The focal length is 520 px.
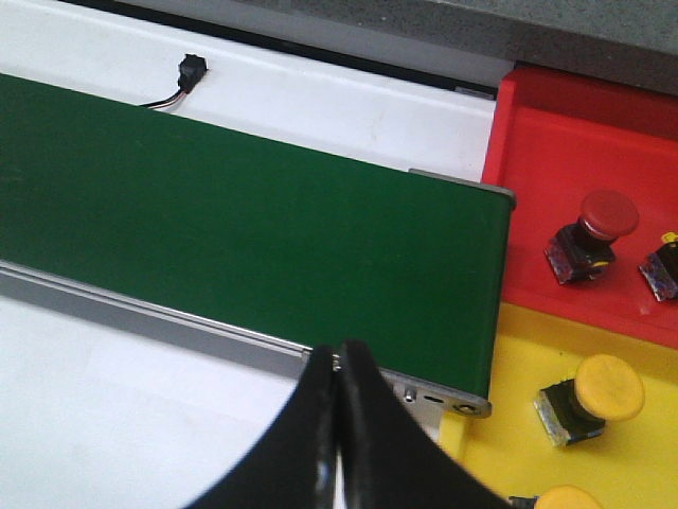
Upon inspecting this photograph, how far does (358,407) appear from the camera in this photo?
85 mm

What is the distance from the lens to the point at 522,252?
428 mm

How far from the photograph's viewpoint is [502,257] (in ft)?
1.148

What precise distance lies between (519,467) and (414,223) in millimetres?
174

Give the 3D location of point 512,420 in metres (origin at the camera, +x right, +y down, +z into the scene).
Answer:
(0.121, 0.122, 0.359)

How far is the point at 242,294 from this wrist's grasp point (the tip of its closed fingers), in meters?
0.220

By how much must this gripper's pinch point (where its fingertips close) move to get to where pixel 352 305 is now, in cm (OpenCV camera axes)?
(0.7, 0.8, 20.9)

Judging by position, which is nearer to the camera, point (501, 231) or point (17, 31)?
point (501, 231)

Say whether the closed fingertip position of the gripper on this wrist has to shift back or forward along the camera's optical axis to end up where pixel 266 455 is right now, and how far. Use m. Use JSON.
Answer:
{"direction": "back", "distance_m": 0.044}

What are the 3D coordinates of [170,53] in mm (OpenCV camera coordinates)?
(-170, -193, 539)

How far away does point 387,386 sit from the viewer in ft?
0.304

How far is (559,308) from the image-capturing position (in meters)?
0.371

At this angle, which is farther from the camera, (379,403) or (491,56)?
(491,56)

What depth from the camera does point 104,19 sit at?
0.565m

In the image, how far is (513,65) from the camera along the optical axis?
0.482 metres

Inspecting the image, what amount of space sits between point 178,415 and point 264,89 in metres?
0.314

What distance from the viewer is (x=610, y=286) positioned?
414 millimetres

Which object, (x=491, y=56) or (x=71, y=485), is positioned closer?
(x=71, y=485)

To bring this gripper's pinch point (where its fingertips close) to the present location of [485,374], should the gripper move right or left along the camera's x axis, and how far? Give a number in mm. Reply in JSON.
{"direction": "right", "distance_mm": 85}

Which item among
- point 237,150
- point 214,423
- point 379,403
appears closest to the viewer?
point 379,403

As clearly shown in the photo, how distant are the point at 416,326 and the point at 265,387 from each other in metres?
0.121

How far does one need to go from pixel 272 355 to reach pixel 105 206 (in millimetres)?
156

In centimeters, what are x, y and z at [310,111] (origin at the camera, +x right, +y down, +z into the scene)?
(-2.4, -12.5, 50.2)

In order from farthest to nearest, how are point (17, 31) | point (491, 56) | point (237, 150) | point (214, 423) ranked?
point (17, 31) → point (491, 56) → point (237, 150) → point (214, 423)

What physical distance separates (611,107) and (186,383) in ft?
1.437

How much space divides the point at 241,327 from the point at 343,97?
0.284 metres

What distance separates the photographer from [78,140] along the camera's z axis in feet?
1.272
